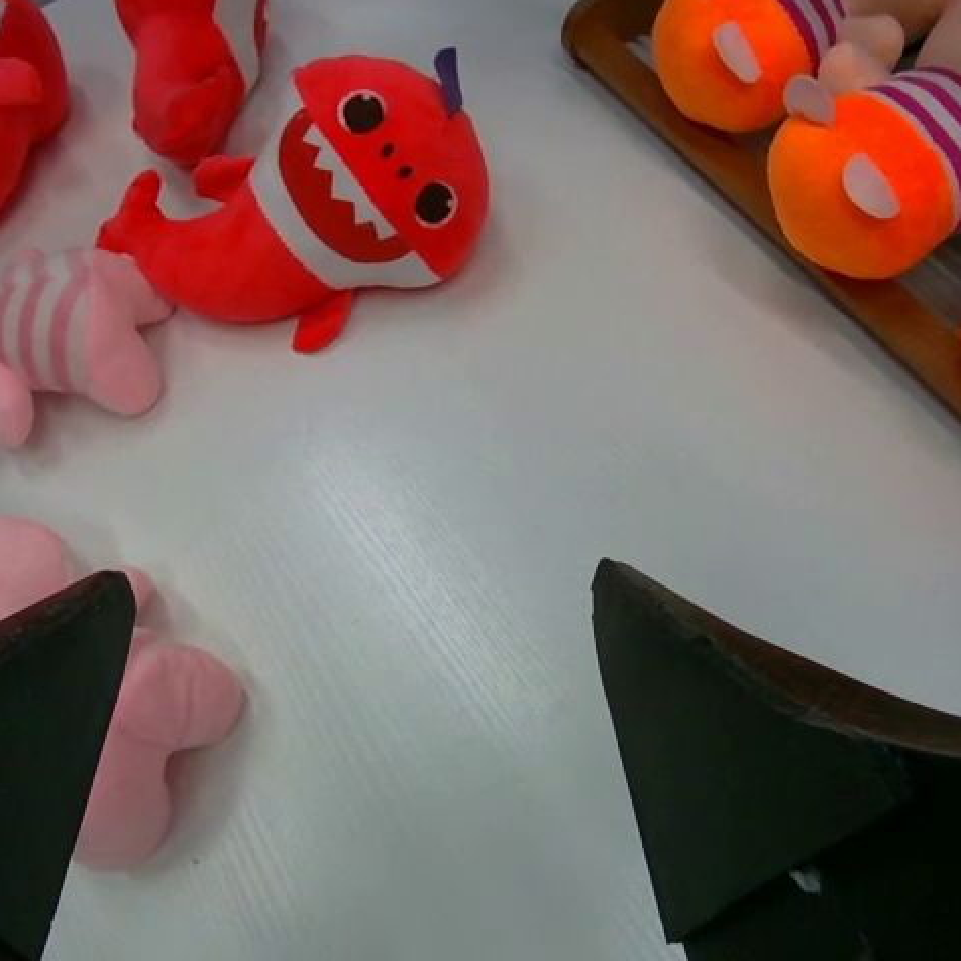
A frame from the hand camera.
**If the robot was trying to centre the orange-footed striped doll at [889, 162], did its aim overshoot to the right?**
No.

**Could a small leftward step, from the camera's view, help line the gripper up with the orange-footed striped doll?**
No.

